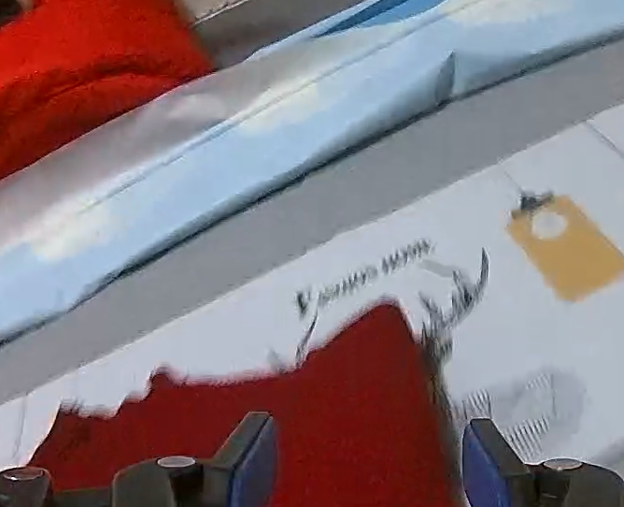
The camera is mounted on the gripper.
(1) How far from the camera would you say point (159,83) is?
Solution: 83.2 cm
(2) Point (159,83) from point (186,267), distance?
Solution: 26.6 cm
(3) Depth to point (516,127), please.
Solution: 64.3 cm
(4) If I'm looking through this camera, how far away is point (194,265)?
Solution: 69.5 cm
